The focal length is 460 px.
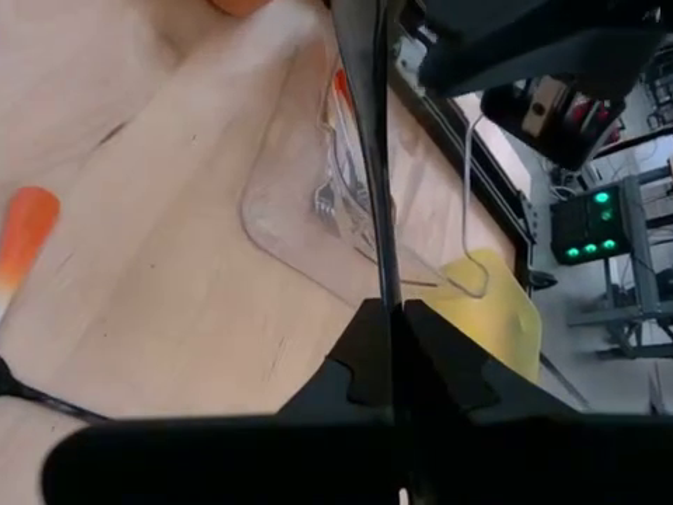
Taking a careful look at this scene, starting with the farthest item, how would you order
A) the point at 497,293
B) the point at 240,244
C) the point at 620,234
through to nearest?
the point at 620,234
the point at 497,293
the point at 240,244

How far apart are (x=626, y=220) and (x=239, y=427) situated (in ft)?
11.772

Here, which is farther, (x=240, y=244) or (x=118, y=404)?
(x=240, y=244)

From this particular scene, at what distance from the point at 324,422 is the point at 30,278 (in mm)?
237

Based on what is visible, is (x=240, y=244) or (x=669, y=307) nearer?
(x=240, y=244)

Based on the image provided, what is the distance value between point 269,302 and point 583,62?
241 millimetres

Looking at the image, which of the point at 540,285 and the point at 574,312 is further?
the point at 574,312

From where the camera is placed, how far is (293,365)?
1.055 ft

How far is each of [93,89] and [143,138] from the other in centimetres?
3.8

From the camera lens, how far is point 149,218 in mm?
273

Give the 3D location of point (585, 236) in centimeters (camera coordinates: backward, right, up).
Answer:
(-314.3, 174.8, 11.3)

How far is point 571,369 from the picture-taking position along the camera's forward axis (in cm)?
291.1

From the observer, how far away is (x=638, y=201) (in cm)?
315.2

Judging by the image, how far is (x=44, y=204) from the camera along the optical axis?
0.762 ft

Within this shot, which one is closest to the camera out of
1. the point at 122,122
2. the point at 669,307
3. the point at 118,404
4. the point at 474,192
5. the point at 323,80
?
the point at 118,404

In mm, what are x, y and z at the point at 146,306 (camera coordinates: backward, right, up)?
(-258, -107, -31)

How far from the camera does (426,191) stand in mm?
516

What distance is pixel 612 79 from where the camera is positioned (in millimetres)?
144

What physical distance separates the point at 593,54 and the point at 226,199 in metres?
0.239

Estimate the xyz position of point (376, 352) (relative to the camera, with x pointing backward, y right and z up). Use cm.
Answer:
(-7.6, 0.7, -1.7)

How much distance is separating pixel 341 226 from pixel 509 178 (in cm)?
36.8

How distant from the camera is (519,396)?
62 millimetres

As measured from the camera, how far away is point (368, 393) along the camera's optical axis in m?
0.063
